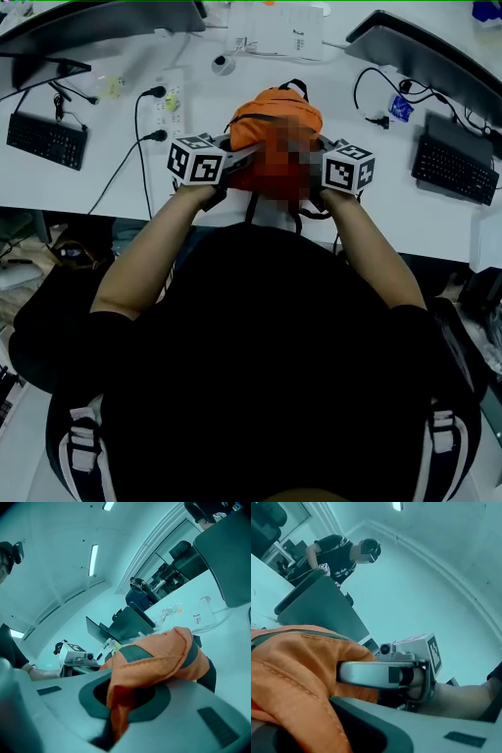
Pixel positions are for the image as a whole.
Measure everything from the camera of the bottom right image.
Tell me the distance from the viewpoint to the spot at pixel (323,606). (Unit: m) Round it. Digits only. 0.46
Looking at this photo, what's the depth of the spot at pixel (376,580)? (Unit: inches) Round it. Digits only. 101
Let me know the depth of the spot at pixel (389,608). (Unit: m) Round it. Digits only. 2.44
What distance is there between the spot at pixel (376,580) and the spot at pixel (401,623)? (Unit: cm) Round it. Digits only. 94
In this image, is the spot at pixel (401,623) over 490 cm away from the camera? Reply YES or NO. NO.
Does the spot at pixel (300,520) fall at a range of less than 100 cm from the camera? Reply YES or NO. NO.
